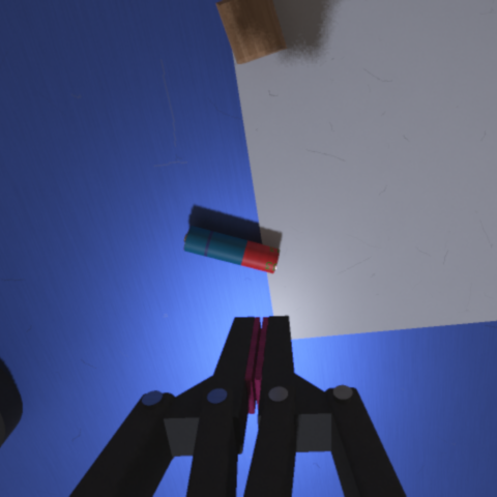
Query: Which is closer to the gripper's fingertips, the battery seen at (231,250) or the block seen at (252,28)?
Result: The battery
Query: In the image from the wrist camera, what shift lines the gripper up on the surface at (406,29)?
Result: 0.062 m to the right and 0.091 m up
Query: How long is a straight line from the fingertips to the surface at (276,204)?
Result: 0.103 m
